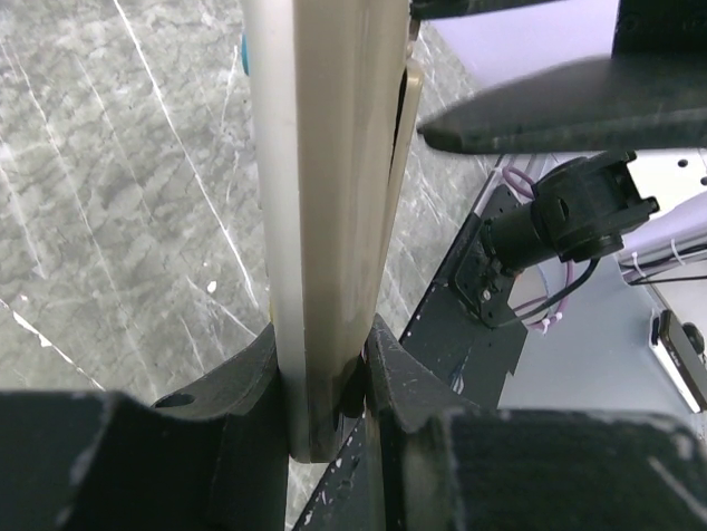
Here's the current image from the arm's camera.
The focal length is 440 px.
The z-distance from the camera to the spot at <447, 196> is 47.4 centimeters.
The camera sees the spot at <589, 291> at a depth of 60.0 centimeters.
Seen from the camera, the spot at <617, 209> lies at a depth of 36.0 centimeters.
